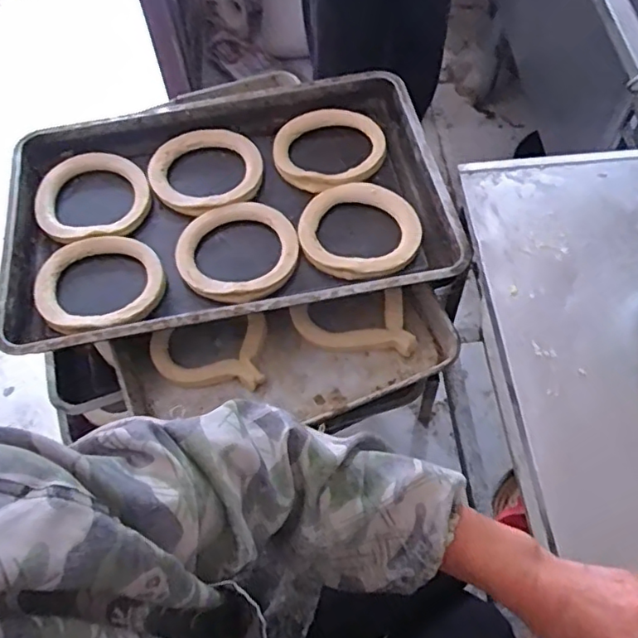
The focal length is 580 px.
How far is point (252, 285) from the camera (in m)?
0.795
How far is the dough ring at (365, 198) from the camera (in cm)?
82.1
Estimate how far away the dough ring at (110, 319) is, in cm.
78.8
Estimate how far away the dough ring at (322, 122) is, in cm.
89.4
